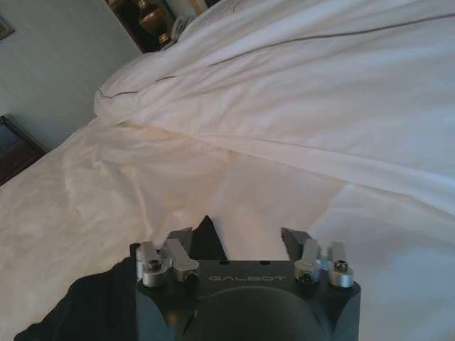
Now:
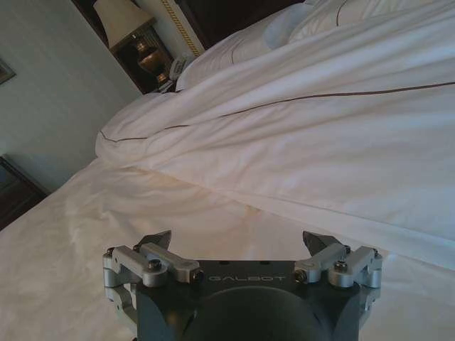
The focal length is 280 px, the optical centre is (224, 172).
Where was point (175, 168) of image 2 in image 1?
[164, 118]
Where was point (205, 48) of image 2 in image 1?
[208, 5]
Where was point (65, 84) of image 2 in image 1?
[65, 43]
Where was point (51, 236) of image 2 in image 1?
[48, 186]
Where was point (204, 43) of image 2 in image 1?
[208, 0]
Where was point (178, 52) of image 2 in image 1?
[181, 10]
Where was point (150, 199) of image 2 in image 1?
[140, 150]
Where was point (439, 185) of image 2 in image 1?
[397, 116]
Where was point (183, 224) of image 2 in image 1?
[168, 169]
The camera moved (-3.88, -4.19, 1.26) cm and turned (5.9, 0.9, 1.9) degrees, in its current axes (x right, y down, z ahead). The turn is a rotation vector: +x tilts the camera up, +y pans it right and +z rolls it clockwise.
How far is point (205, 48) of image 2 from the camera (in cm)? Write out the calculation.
Match in image 1: (208, 5)
Lens distortion: small
With the camera's turn undone = (208, 5) rotated by (-5.9, -0.9, -1.9) degrees = (200, 42)
Disparity in y = 42 - 48 = -6 px, too small to triangulate
Estimated depth ~ 186.5 cm
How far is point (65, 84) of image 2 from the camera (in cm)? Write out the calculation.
Match in image 1: (65, 43)
Lens distortion: small
With the camera's turn undone = (65, 43) rotated by (-5.9, -0.9, -1.9) degrees = (62, 81)
Disparity in x = 62 - 65 = -3 px, too small to triangulate
Estimated depth ~ 284.3 cm
